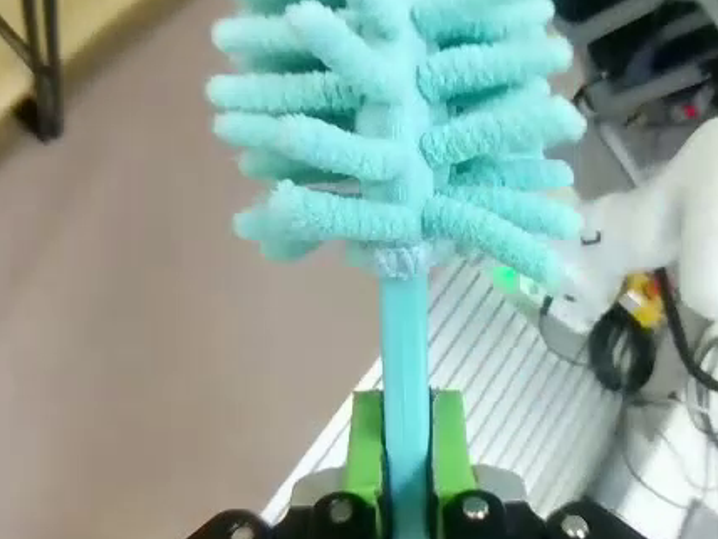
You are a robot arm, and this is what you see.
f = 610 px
Input: Need to know if the spot at (187, 99) is further from the camera than the duster seen at (398, 84). Answer in JSON.
Output: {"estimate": true}
Input: For the spot at (495, 403) and the spot at (265, 103), which is farther from the camera? Answer in JSON.
Output: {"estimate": "spot at (495, 403)"}
Input: what depth is the spot at (634, 413) at
In millimeters, please. Answer in JSON.
Output: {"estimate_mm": 981}
Input: What's the camera depth reading for the spot at (648, 506), in millimeters? Answer in JSON.
Output: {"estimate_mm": 868}
Input: Find the distance between the spot at (673, 46) and the camera. In millimeters, please. Answer in JSON.
Output: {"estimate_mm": 1951}
